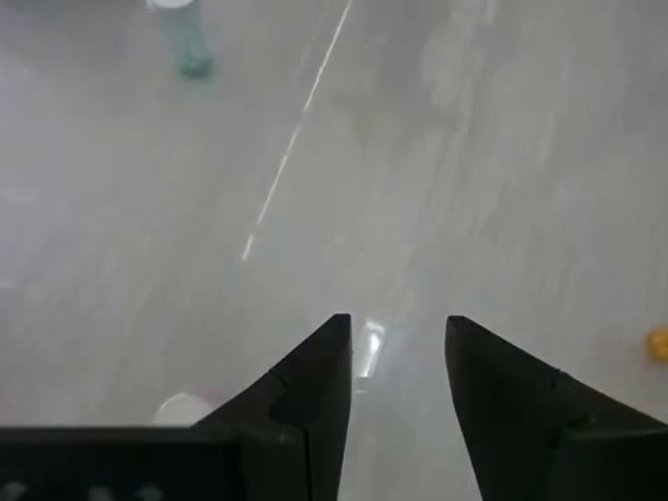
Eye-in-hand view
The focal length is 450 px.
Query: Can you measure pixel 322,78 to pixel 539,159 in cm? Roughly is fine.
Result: about 16 cm
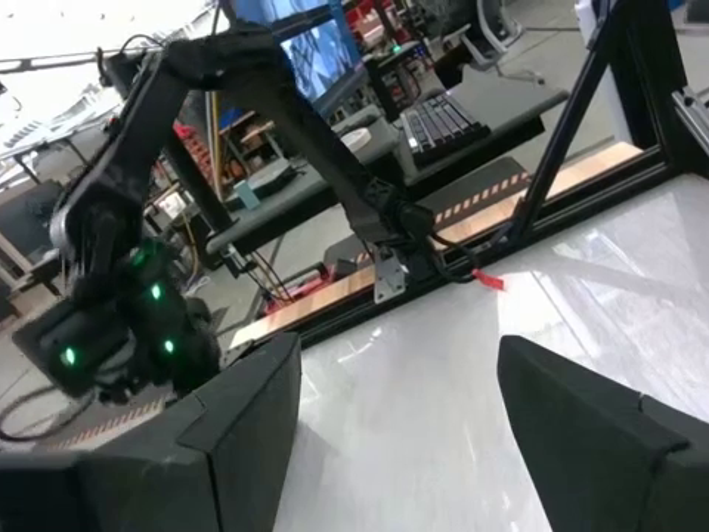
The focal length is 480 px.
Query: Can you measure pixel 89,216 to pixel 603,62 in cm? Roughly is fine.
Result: about 56 cm
